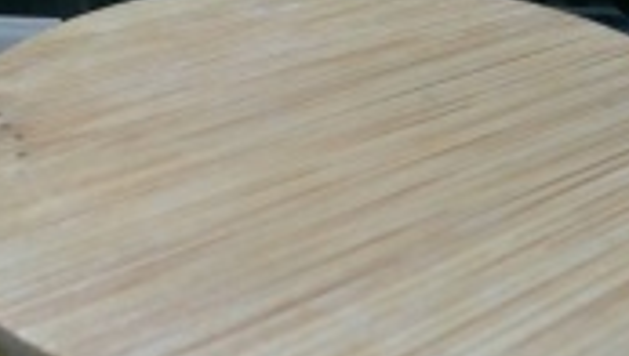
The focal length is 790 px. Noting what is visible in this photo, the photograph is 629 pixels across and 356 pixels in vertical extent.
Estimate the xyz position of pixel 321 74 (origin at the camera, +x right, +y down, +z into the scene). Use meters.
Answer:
(0.001, -0.011, 0.083)

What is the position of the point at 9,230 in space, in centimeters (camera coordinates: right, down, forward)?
(-2.4, 0.4, 5.9)

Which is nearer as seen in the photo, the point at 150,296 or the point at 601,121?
the point at 150,296

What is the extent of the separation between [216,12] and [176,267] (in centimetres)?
4.7

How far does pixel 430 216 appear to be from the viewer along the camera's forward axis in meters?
0.064

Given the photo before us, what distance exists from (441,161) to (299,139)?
0.50 inches

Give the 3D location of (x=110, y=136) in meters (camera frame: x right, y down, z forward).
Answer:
(-0.019, -0.004, 0.071)

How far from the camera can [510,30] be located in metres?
0.095

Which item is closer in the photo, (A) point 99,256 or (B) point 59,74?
(A) point 99,256

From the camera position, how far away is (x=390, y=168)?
69 millimetres

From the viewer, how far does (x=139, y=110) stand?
0.246 ft

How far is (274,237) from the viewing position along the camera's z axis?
60mm

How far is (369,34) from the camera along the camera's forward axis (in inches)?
3.63

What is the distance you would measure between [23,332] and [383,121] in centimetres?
4.0

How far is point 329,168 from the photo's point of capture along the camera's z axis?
0.225 ft

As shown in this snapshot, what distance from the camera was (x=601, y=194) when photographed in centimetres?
6.8

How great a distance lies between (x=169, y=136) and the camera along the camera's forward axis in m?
0.071

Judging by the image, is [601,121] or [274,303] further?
[601,121]

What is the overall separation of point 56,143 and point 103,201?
0.41 inches
